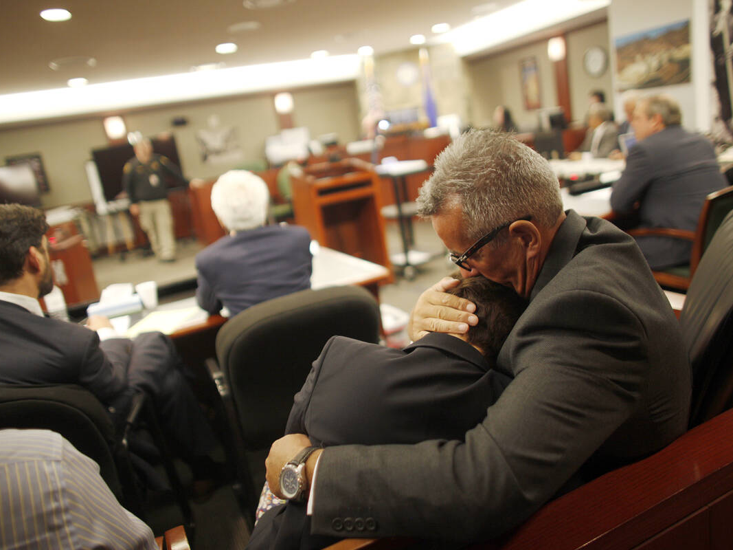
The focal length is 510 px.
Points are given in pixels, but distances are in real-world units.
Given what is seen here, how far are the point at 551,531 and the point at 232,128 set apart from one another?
10.5 meters

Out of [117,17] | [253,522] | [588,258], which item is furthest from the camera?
[117,17]

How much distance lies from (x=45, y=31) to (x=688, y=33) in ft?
20.0

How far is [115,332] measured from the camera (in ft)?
6.86

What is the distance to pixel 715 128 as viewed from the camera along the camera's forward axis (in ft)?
16.8

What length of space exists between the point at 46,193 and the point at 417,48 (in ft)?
24.5

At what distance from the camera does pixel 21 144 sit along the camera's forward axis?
8.86 metres

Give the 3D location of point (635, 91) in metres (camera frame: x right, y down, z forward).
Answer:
(3.09, -2.11, 5.85)

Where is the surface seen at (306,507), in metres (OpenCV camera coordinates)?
(-0.10, 0.39, 0.86)

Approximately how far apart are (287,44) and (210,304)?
589 centimetres

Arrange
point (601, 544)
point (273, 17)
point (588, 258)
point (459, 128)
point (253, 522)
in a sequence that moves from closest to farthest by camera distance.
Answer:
1. point (601, 544)
2. point (588, 258)
3. point (253, 522)
4. point (273, 17)
5. point (459, 128)

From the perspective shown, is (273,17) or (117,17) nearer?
(117,17)

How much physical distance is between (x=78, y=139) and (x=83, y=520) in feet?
33.4

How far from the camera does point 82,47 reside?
512 centimetres

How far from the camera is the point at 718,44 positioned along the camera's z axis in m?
4.86

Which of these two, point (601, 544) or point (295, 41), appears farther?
point (295, 41)

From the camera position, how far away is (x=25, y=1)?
346cm

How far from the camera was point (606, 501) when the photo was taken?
782 millimetres

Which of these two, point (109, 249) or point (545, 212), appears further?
point (109, 249)

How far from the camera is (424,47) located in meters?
10.1

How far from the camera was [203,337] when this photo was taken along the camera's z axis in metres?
2.68

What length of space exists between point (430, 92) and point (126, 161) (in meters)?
5.76

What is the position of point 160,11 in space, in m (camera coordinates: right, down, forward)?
(-1.74, -2.23, 4.29)
